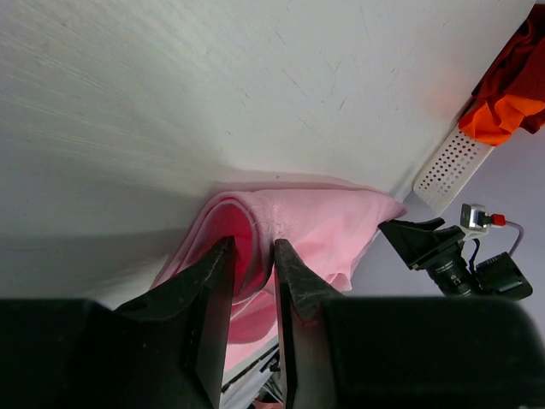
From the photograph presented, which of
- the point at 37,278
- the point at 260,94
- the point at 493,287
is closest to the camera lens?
the point at 37,278

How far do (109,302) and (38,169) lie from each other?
0.068 meters

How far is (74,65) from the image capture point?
0.214 feet

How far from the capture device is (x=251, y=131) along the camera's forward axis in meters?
0.128

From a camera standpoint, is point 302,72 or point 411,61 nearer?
point 302,72

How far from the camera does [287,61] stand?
119 mm

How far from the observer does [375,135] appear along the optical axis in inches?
10.59

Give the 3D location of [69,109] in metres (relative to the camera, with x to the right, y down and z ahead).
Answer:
(-0.043, -0.020, 0.070)

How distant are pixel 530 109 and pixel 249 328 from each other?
2.302 ft

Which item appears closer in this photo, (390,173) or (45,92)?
(45,92)

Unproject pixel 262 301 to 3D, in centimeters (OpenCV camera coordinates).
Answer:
(-0.6, 5.5, 19.1)

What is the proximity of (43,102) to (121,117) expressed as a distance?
1.8cm

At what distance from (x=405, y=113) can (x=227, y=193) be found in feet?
0.751

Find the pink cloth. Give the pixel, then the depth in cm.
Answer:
(323, 221), 28.3 cm

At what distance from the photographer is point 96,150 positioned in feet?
0.264

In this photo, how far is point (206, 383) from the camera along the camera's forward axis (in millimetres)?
93

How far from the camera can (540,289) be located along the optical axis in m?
0.813

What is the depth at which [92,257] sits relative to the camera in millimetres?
102
